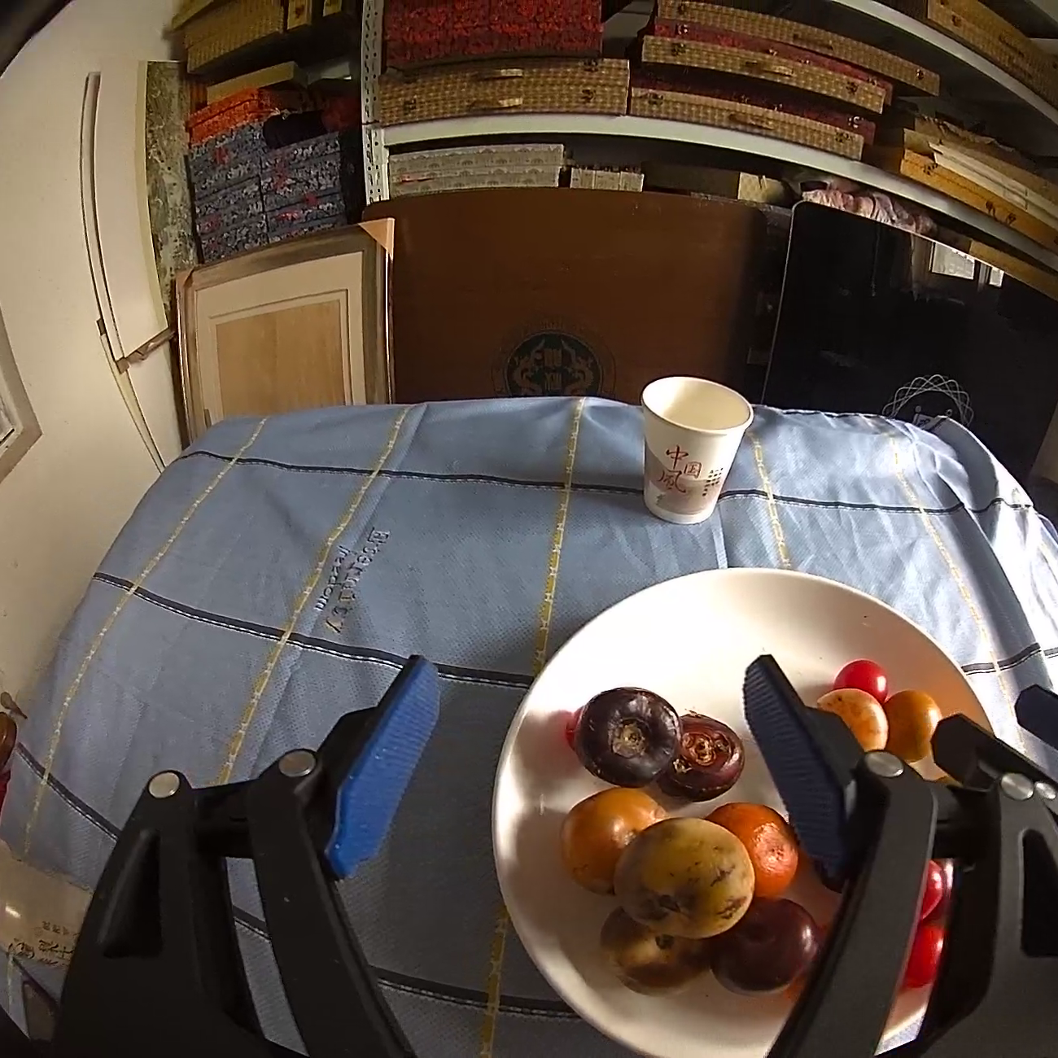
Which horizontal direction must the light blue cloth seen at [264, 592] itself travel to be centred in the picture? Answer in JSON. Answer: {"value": "right"}
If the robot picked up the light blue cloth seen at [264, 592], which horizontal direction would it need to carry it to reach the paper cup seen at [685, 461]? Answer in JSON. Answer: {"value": "right"}
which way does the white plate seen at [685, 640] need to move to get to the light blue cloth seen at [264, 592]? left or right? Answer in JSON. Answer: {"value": "left"}
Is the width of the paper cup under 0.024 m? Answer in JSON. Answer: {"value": false}
